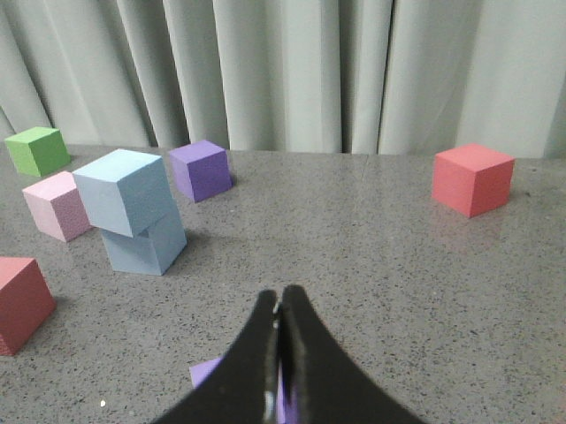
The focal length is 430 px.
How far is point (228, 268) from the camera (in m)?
0.464
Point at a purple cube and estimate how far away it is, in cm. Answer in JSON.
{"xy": [201, 172], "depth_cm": 58.6}
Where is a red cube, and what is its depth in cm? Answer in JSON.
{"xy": [472, 172], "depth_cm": 48.2}
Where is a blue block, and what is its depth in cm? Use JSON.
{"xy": [125, 192], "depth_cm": 40.1}
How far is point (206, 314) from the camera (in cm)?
40.5
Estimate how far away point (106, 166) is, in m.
0.422
